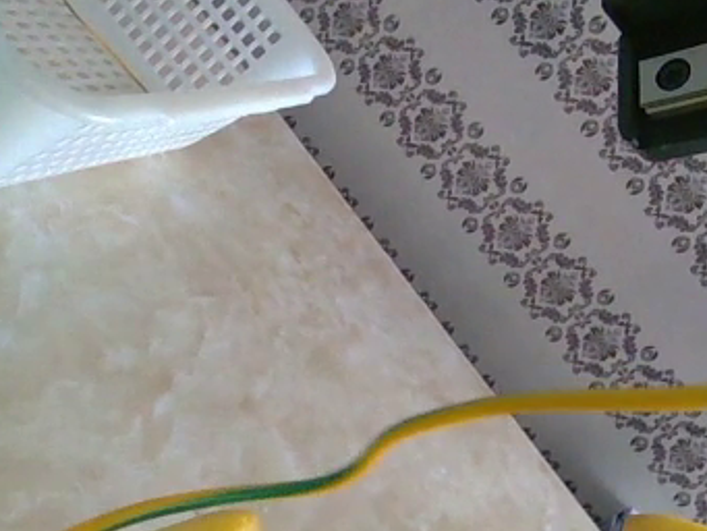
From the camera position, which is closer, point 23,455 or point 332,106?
point 23,455

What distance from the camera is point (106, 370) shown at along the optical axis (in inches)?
15.20

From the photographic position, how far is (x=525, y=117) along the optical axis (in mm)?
669

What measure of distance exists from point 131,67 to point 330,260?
0.18 m

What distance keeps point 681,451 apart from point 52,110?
569 mm

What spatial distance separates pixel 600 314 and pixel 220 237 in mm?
336

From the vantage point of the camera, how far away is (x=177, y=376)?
414 millimetres

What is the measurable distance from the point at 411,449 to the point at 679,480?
0.29 m

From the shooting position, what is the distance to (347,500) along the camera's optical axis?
1.462 ft

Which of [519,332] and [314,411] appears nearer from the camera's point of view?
[314,411]

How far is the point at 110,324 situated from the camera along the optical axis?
15.93 inches

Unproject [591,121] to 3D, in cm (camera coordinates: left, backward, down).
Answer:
(-19.4, -64.6, -11.7)

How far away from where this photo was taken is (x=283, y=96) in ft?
1.43

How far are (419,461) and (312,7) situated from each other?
422 millimetres

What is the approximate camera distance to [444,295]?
2.396 ft

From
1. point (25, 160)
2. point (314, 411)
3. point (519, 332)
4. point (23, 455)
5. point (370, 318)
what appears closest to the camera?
point (23, 455)

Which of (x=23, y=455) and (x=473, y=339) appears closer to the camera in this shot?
(x=23, y=455)

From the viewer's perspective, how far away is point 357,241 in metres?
0.64

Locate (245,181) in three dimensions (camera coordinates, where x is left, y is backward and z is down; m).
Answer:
(0.073, -0.575, -0.058)

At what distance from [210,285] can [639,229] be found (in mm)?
359

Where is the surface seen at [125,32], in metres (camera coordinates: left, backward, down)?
(0.146, -0.542, -0.151)

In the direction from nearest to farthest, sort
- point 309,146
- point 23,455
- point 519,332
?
point 23,455 → point 519,332 → point 309,146

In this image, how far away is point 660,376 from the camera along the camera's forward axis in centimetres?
66.2
